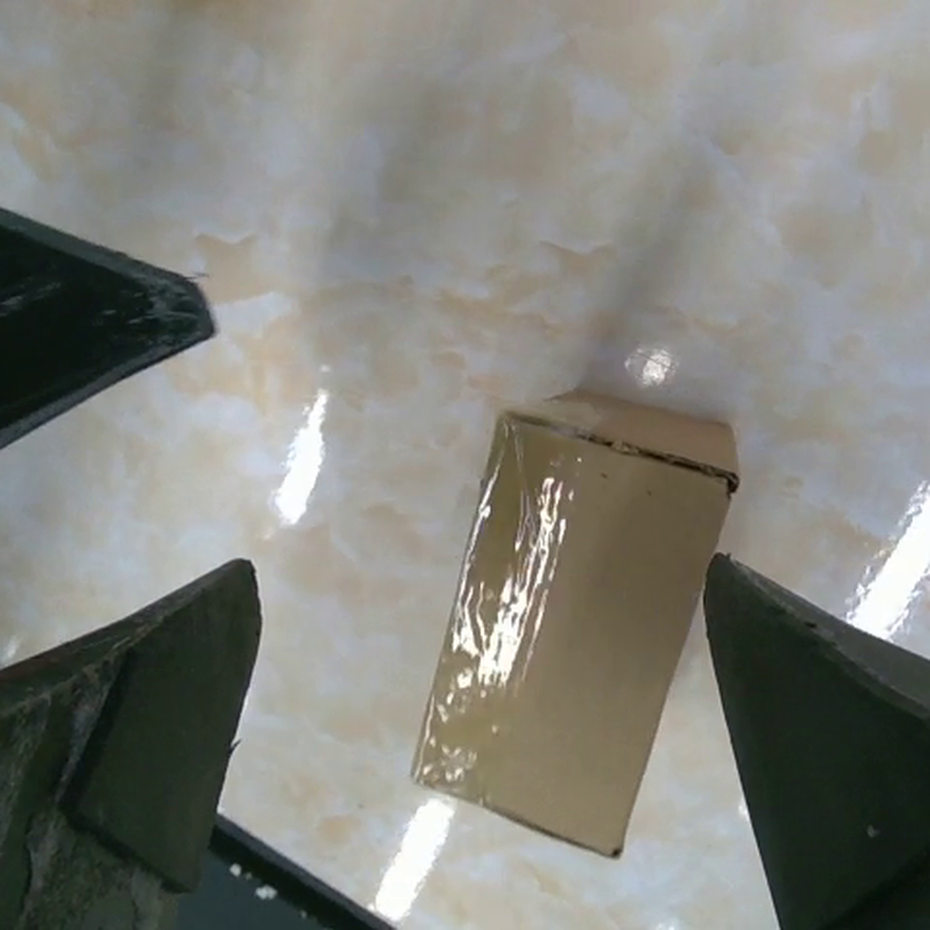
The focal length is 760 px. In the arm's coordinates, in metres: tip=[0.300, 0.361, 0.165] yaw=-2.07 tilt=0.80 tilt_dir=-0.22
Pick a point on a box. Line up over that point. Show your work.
Box: pixel (605, 498)
Going straight down, the gripper lands at: (533, 534)
Error right in the picture ≈ 0.018 m
Error up in the picture ≈ 0.010 m
Picture right, in the arm's axes = (cos(yaw), sin(yaw)) = (cos(-2.07), sin(-2.07)) = (-0.479, -0.878)
Picture up, in the arm's axes = (-sin(yaw), cos(yaw)) = (0.878, -0.479)
Move = error right × picture right + error up × picture up = 0.018 × (-0.479, -0.878) + 0.010 × (0.878, -0.479) = (0.000, -0.021) m
New position = tip + move = (0.300, 0.361) + (0.000, -0.021) = (0.300, 0.340) m
Distance to move = √(0.000² + (-0.021)²) = 0.021 m
Lined up before the move (within 0.02 m)? 0.021 ≥ 0.02, so no
